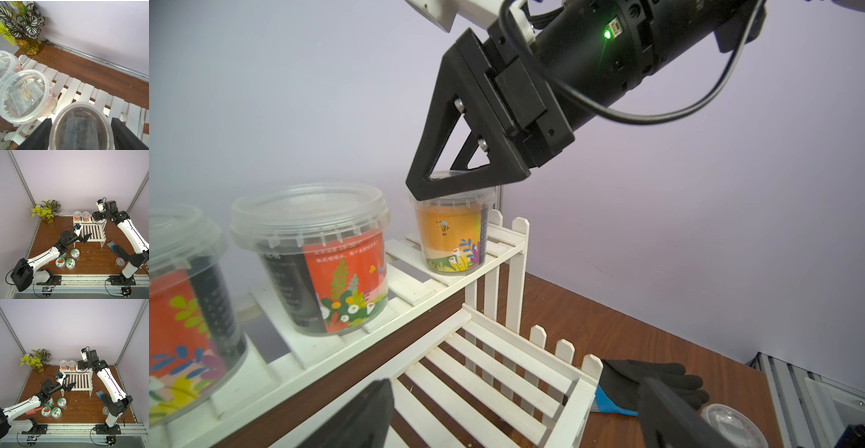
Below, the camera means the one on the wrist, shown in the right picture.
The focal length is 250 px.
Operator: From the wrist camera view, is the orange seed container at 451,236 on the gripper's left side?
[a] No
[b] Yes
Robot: [b] Yes
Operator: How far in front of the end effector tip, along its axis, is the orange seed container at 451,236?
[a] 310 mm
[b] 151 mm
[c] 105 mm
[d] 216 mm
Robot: [c] 105 mm
